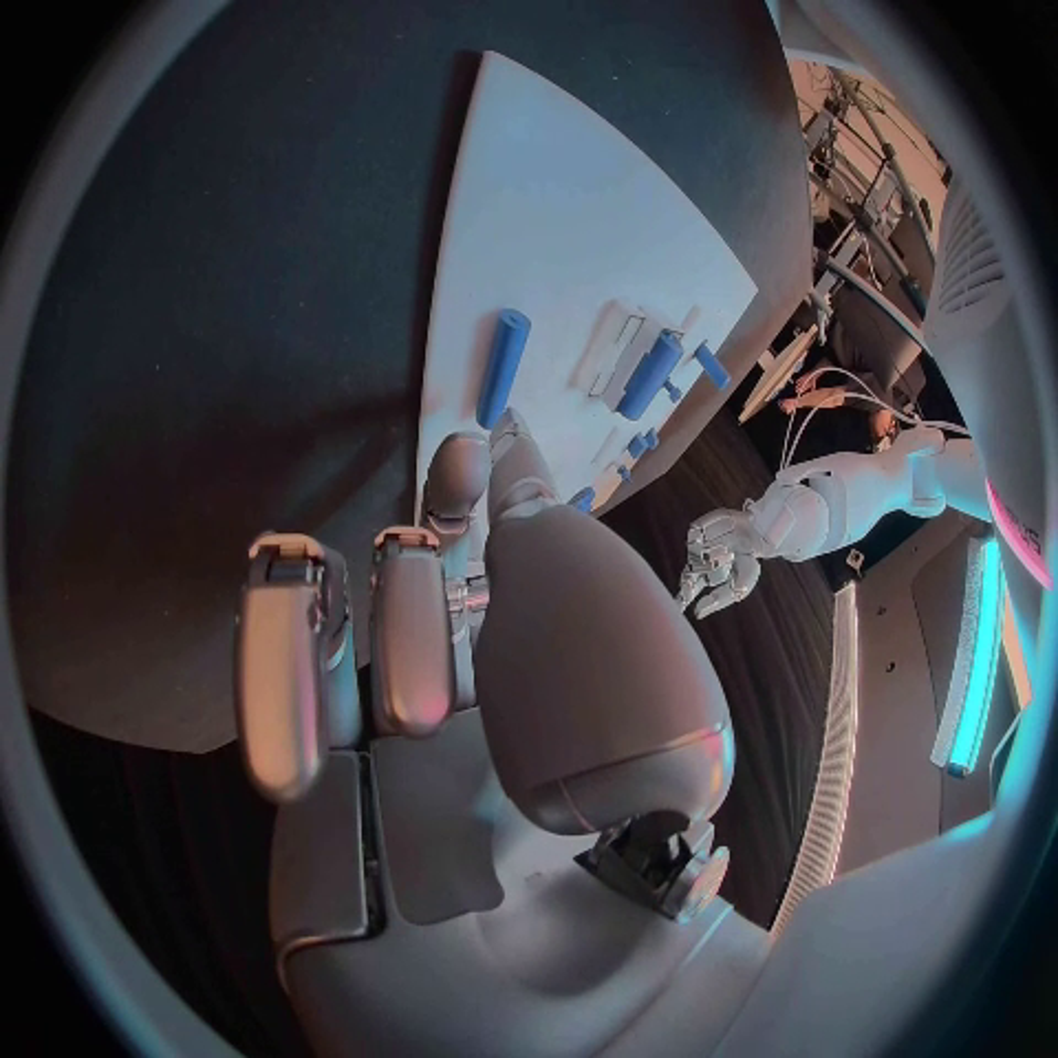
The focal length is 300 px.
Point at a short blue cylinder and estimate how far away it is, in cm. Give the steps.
Location: (655, 369)
Edge pixels: (623, 416), (676, 337)
Apparent size = sqrt((676 - 623)^2 + (416 - 337)^2) = 95 px
Real size: about 6.1 cm
Depth = focal length * real size / apparent size = 300 * 6.1 / 95 = 19.3 cm
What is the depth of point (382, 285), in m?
0.079
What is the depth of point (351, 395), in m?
0.101
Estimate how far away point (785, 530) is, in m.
0.298
